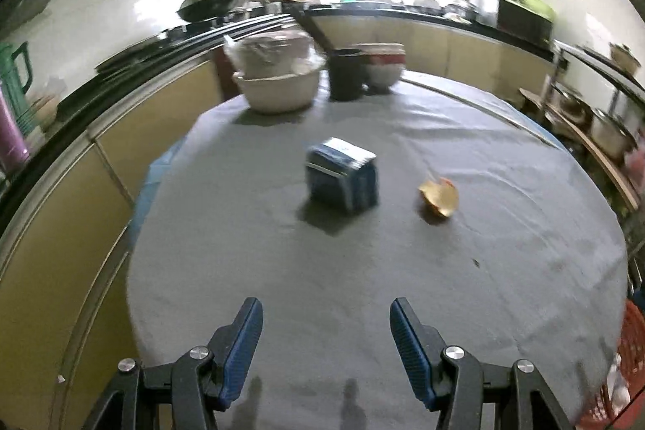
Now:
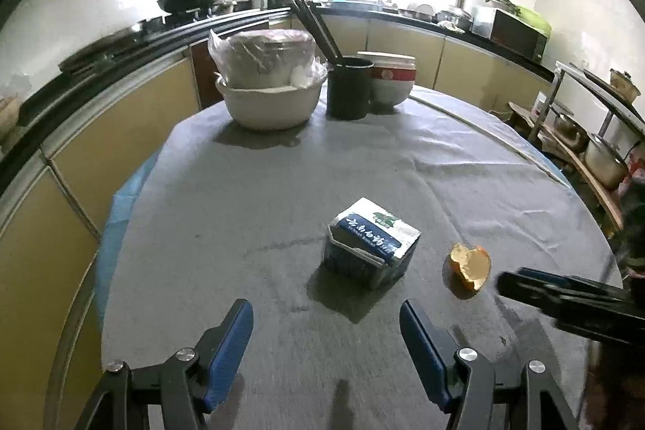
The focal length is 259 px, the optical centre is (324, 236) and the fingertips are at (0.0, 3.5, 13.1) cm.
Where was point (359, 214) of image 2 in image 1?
[329, 146]
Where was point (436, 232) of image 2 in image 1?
[412, 175]
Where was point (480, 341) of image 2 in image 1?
[450, 259]
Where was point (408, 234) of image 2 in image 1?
[365, 153]
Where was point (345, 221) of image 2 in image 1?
[318, 150]
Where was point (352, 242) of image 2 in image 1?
[322, 163]
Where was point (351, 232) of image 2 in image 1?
[322, 156]
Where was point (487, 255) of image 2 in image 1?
[454, 187]
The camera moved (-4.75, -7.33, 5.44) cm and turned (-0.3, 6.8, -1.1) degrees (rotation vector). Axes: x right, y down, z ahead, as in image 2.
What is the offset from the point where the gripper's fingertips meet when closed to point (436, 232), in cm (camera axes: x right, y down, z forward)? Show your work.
Match in image 1: (412, 175)
Lens distortion: small
Corrected for the turn = (412, 175) rotated by (0.3, -6.8, 1.1) degrees = (380, 177)
Parallax in x = 380 - 436 = -56 px
Pixels from centre = 380 - 324 = 56 px
Depth = (focal length * move right - pixels from centre * move ahead) / parallax = (259 * (-4.75) - 56 * 5.44) / (-56) = (-1230.25 - 304.64) / (-56) = -1534.89 / (-56) = 27.4 cm
Right of the camera: about 12.7 cm
Down from the camera: about -0.4 cm
From the fingertips = (right, down, depth) - fingertips = (12.7, -0.4, 27.4) - (0.0, 3.5, 13.1) = (12.7, -3.9, 14.3) cm
Between the fingers? no
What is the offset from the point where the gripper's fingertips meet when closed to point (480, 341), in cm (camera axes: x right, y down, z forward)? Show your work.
Match in image 1: (450, 259)
Lens distortion: too large to triangulate
Depth by eye: about 19.5 cm
Right of the camera: about 14.5 cm
Down from the camera: about 9.8 cm
From the fingertips = (right, down, depth) - fingertips = (14.5, 9.8, 19.5) - (0.0, 3.5, 13.1) = (14.5, 6.3, 6.4) cm
Between the fingers? no
